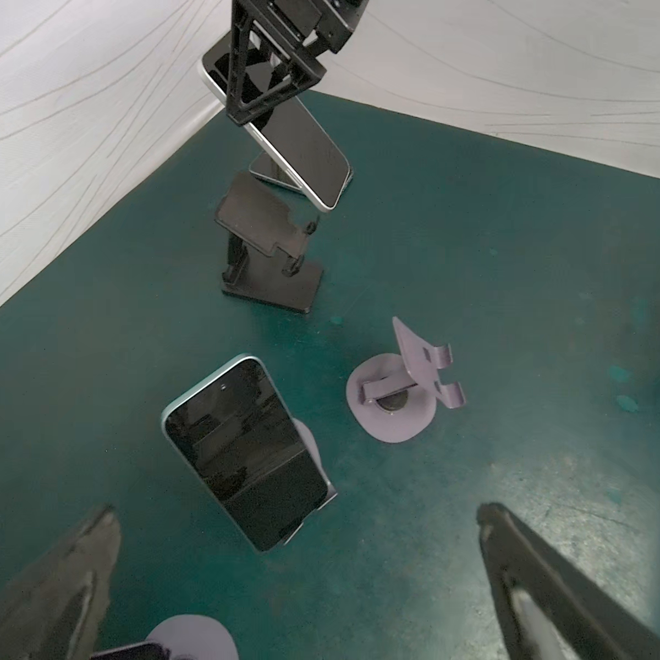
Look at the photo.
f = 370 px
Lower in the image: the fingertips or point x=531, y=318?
The fingertips.
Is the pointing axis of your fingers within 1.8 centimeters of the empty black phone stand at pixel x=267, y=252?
No.
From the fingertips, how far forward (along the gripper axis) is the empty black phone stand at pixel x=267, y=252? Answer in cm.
29.1 centimeters.
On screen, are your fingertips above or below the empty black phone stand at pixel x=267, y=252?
Below.
